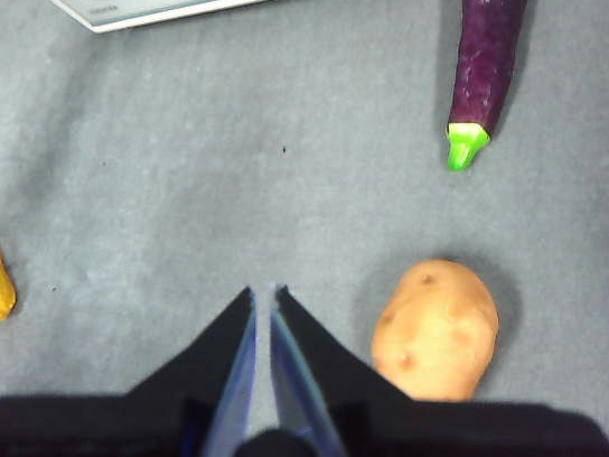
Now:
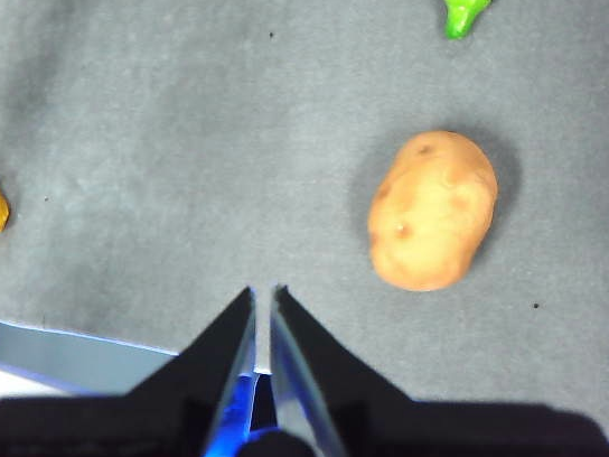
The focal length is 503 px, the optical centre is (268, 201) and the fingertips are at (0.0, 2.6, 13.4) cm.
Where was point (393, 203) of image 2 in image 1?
[396, 331]
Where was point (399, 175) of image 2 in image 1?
[402, 303]
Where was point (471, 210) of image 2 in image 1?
[473, 344]
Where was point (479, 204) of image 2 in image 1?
[481, 339]
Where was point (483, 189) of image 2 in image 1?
[484, 324]
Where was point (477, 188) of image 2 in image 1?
[478, 323]
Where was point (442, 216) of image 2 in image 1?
[444, 350]
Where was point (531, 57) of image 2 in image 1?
[529, 194]
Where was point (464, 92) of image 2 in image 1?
[465, 220]
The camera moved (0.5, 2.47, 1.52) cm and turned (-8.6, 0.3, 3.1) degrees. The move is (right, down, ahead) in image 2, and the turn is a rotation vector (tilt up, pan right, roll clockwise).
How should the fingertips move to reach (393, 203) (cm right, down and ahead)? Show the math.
Match in image 1: (396, 331)
Lens distortion: small
Corrected for the turn = (396, 331) rotated by (8.6, -0.3, -3.1) degrees = (395, 246)
Disparity in y = 246 − 203 = 43 px
Pixels from centre = 246 − 201 = 45 px
Depth = (focal length × move down − pixels from centre × move ahead) / disparity = (503 × 2.47 − 45 × 1.52) / 43 = (1242.41 − 68.4) / 43 = 1174.01 / 43 = 27.3 cm
Right of the camera = (x − centre x) × depth / focal length = (393 − 268) × 27.3 / 503 = 6.8 cm
Down from the camera = (y − centre y) × depth / focal length = (203 − 201) × 27.3 / 503 = 0.1 cm
From the fingertips = (right, down, depth) − fingertips = (6.8, 0.1, 27.3) − (0.0, 2.6, 13.4) = (6.8, -2.5, 13.9) cm
Between the fingers? no
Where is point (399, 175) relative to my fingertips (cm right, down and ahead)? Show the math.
Match in image 1: (402, 303)
Lens distortion: small
Corrected for the turn = (402, 303) rotated by (8.6, -0.3, -3.1) degrees = (400, 219)
Disparity in y = 219 − 175 = 44 px
Pixels from centre = 219 − 201 = 18 px
Depth = (focal length × move down − pixels from centre × move ahead) / disparity = (503 × 2.47 − 18 × 1.52) / 44 = (1242.41 − 27.36) / 44 = 1215.05 / 44 = 27.6 cm
Right of the camera = (x − centre x) × depth / focal length = (399 − 268) × 27.6 / 503 = 7.2 cm
Down from the camera = (y − centre y) × depth / focal length = (175 − 201) × 27.6 / 503 = -1.4 cm
From the fingertips = (right, down, depth) − fingertips = (7.2, -1.4, 27.6) − (0.0, 2.6, 13.4) = (7.2, -4.0, 14.2) cm
Between the fingers? no
